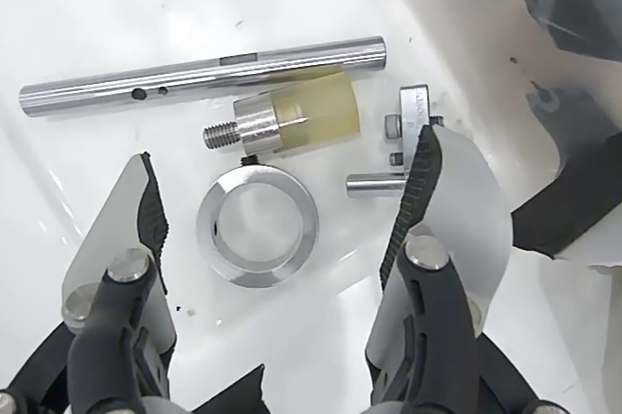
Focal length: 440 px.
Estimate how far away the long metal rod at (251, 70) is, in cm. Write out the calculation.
True span ≈ 16.2 cm
Edges: (20, 105), (385, 51)
Span in pixels = √((385 − 20)² + (105 − 51)²) = 369 px
Depth = focal length × true span / span in pixels = 440 × 16.2 / 369 = 19.3 cm
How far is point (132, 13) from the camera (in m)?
0.195
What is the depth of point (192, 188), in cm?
19.6
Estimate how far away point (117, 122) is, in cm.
19.6
